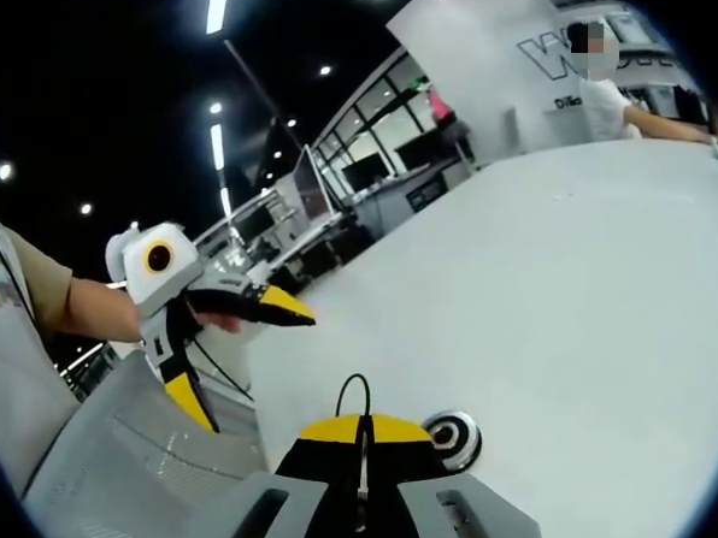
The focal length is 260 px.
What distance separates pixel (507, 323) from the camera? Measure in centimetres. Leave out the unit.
20.3

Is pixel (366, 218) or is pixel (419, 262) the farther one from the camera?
pixel (366, 218)

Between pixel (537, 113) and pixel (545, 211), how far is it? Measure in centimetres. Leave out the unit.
165.6

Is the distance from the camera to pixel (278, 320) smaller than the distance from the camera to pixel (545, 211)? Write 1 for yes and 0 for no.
1

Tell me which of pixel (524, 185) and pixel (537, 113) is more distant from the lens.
pixel (537, 113)

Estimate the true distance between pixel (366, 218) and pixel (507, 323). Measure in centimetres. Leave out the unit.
215.3

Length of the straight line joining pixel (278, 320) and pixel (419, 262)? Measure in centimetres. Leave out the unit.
28.9

